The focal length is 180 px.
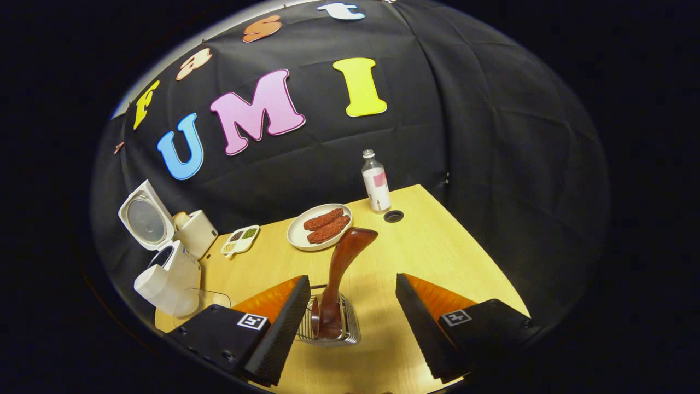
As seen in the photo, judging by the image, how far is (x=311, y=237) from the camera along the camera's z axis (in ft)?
1.470

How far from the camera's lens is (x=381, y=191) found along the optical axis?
1.482 feet

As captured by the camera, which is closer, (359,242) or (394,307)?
(359,242)

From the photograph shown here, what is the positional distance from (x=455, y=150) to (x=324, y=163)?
1.869 ft

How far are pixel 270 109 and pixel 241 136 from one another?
159 millimetres

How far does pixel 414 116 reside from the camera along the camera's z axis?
615 mm

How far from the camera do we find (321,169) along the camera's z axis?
65.7cm

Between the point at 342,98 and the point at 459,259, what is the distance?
0.660m

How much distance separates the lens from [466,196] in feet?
2.227

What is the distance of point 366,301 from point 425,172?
0.676 meters

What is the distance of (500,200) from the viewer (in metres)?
0.505

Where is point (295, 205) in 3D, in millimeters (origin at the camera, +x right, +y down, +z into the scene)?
(-235, 22, 704)

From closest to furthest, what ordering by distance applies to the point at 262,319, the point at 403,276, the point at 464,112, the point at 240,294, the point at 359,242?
the point at 262,319 < the point at 403,276 < the point at 359,242 < the point at 240,294 < the point at 464,112

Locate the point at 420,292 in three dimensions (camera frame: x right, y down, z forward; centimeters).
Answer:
(4.9, 7.4, 10.1)

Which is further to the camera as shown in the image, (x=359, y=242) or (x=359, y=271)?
(x=359, y=271)

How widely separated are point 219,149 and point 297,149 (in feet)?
1.127

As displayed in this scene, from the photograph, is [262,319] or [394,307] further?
[394,307]

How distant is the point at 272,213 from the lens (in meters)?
0.703

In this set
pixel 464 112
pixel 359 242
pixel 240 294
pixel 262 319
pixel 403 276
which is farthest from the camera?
pixel 464 112

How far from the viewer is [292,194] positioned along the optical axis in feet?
2.235

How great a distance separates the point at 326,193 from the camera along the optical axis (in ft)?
2.312

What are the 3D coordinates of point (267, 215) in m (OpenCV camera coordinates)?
(-0.367, 0.072, 0.704)

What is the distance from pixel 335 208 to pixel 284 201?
267mm
